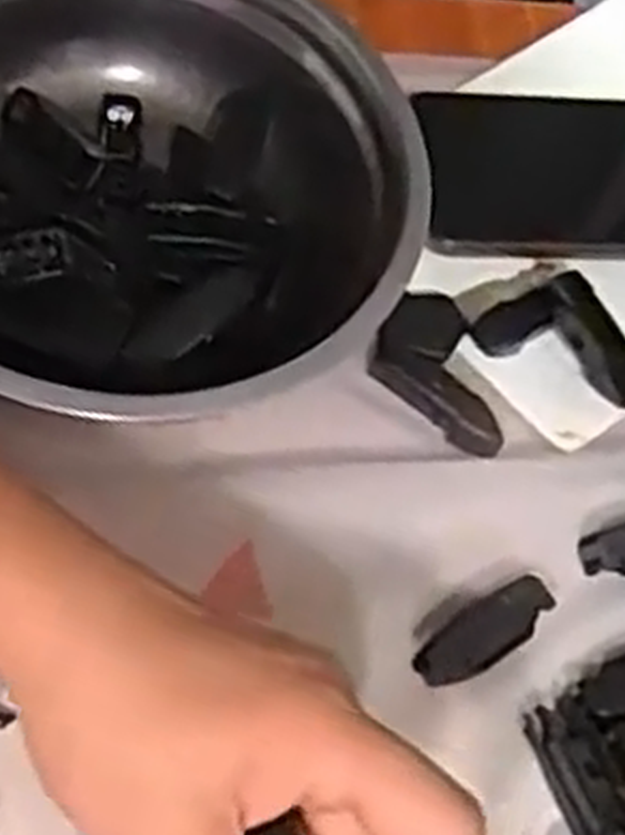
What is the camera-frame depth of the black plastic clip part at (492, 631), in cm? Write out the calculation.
Edges: (416, 674), (547, 587)
True size across the view ~ 5.1 cm
Size in pixels = sqrt((547 - 416)**2 + (674 - 587)**2) = 157 px
Focal length ~ 1290 px
Depth = focal length * true size / size in pixels = 1290 * 5.1 / 157 = 41.9 cm
